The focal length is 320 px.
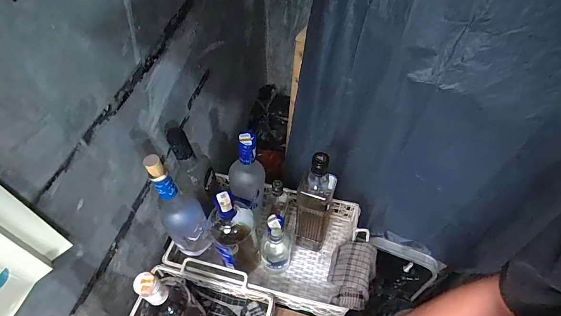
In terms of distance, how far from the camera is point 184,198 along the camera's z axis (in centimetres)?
56.1

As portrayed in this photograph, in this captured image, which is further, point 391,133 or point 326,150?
point 326,150

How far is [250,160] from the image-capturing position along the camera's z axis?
0.569 m

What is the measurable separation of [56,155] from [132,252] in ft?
0.878

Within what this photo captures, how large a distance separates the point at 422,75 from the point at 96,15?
0.512m

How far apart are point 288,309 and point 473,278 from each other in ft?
1.801

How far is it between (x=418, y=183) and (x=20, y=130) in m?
0.731

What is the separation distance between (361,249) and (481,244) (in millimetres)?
368

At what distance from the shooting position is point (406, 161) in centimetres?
70.6

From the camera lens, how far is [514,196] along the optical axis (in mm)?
665

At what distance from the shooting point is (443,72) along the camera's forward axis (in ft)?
1.830

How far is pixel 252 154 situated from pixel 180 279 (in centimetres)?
31.6

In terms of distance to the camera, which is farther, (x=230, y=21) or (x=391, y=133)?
(x=230, y=21)

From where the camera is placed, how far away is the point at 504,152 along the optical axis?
0.599 metres

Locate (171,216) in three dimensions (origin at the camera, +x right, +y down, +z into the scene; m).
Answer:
(-0.190, 0.103, 0.554)

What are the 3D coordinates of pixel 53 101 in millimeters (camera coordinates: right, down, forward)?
(-259, -65, 362)

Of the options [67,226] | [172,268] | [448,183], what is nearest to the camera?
[67,226]

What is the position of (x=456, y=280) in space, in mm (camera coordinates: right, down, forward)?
(501, 347, 909)

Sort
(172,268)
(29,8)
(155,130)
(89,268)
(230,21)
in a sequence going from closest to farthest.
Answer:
(29,8) → (89,268) → (155,130) → (172,268) → (230,21)

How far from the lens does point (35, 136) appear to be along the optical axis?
346mm

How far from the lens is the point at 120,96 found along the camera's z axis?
47.2cm

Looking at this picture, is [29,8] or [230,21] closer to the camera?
[29,8]

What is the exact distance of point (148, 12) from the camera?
51.4 centimetres
